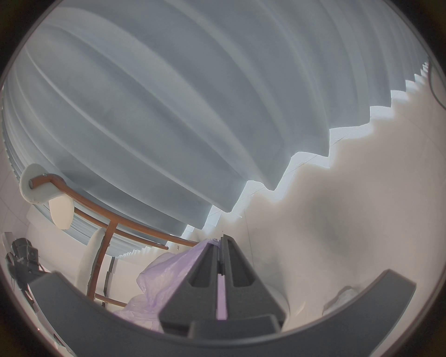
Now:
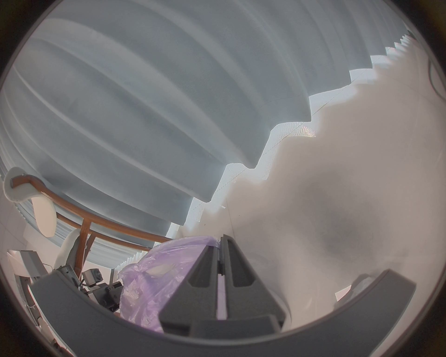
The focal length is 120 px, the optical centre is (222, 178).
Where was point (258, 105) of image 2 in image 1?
[284, 133]
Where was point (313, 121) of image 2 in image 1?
[329, 153]
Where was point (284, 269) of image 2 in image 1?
[289, 275]
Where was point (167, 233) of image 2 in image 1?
[182, 234]
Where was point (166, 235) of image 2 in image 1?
[182, 236]
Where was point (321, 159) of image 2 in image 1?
[330, 190]
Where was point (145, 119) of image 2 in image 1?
[181, 136]
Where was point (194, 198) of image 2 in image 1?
[213, 206]
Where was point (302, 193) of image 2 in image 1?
[311, 217]
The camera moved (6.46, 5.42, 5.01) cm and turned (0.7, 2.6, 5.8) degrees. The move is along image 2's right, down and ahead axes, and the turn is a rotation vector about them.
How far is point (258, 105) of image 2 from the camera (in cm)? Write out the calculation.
In image 1: (284, 133)
Lens distortion: too large to triangulate
Depth ≈ 31.2 cm
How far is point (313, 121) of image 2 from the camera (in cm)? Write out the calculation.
In image 1: (329, 153)
Lens distortion: too large to triangulate
Depth ≈ 28.6 cm
